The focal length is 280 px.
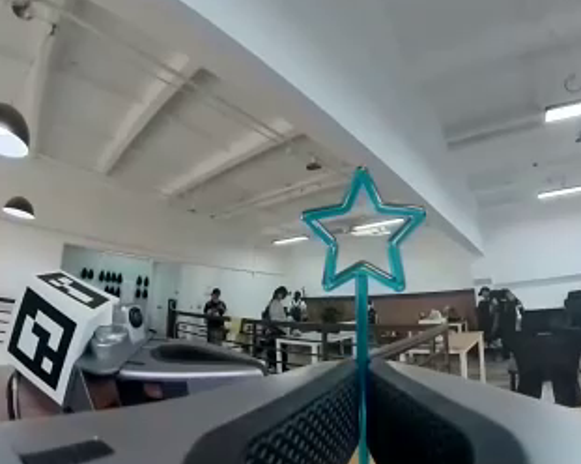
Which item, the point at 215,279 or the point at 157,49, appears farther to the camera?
the point at 215,279

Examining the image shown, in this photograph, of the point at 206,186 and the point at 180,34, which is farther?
the point at 206,186

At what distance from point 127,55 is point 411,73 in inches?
123.89

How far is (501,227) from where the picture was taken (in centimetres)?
448.2

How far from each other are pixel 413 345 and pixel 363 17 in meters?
2.496

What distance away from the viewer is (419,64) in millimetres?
2381

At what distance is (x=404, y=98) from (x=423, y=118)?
49.9 cm

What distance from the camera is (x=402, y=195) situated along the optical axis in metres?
2.150

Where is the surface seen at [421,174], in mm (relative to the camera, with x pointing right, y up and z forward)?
(1124, 508, 2250)

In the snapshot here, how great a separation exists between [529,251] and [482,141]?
2.750 m

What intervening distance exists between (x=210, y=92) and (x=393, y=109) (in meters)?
2.289

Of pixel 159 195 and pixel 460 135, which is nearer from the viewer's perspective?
pixel 460 135

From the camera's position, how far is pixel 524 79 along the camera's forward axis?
208.3 cm

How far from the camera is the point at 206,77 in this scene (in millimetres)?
3063

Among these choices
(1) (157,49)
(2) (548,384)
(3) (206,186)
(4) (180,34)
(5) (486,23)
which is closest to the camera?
(4) (180,34)

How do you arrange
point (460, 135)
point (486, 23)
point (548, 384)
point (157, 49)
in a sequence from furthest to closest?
point (460, 135)
point (157, 49)
point (486, 23)
point (548, 384)

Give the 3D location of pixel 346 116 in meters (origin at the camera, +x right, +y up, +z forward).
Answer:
(0.288, 0.637, 1.470)

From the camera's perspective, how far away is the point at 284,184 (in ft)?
17.417

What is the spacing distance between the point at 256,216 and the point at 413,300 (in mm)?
4016

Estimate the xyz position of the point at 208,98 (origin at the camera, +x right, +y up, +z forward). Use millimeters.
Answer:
(-1087, 1652, 3443)

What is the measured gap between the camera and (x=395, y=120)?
6.541 ft

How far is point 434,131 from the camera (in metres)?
2.848

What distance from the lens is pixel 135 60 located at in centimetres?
291.4
